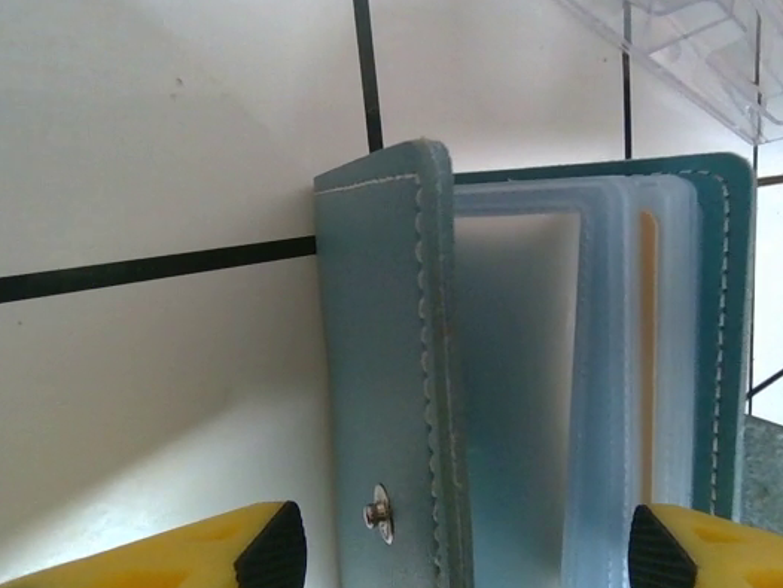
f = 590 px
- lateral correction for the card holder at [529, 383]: Right.
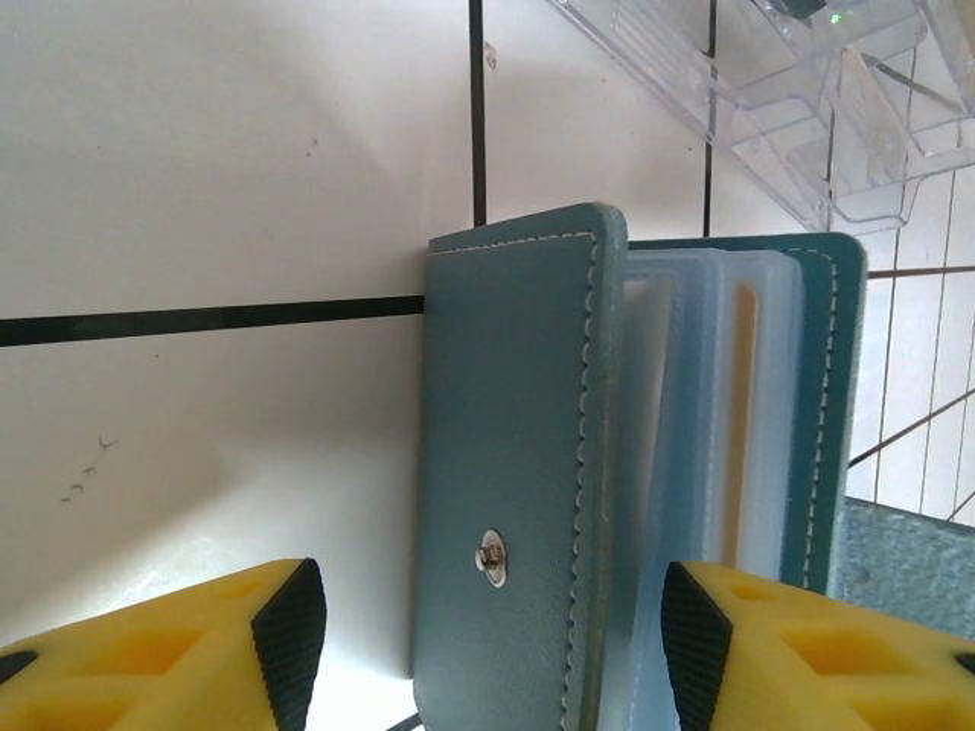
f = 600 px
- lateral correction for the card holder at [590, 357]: Right.
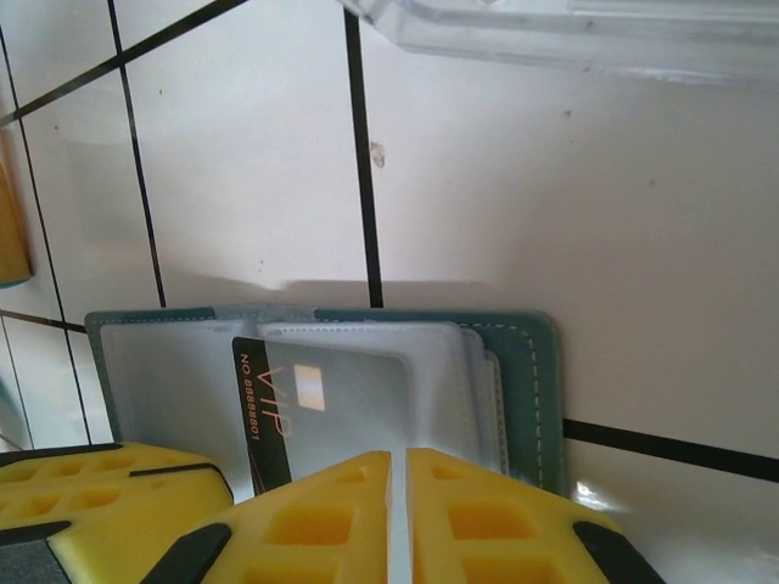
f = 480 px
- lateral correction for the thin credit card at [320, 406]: Left.
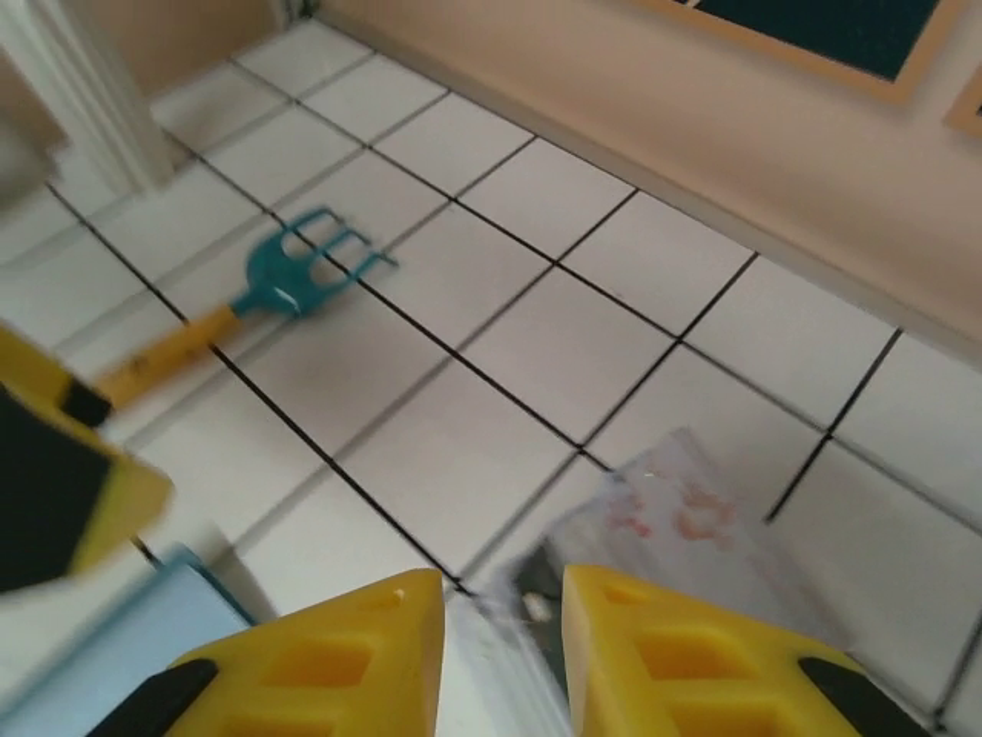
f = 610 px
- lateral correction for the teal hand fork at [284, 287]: Left.
